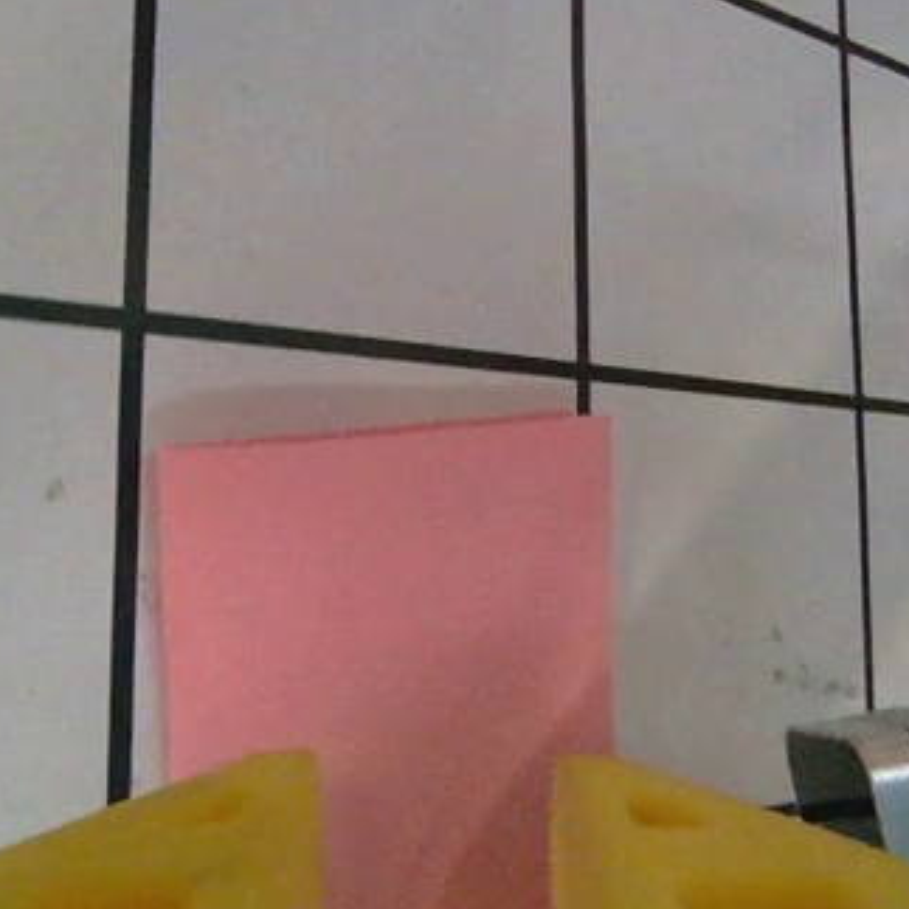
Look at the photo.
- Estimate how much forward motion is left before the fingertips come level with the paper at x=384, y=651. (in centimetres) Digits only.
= 9.3
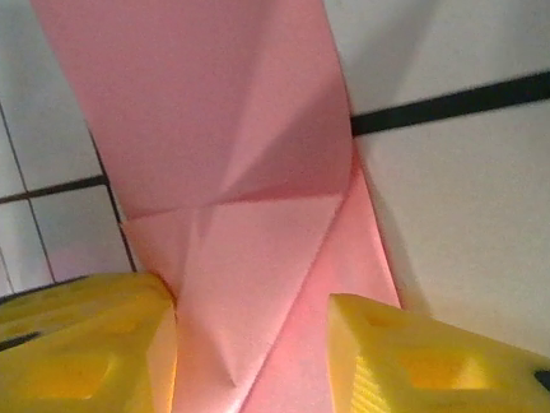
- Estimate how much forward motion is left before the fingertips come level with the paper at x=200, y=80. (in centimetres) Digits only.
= 4.8
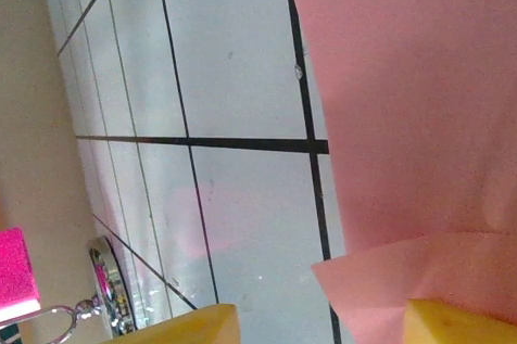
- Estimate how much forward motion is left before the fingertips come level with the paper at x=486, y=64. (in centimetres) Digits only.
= 0.6
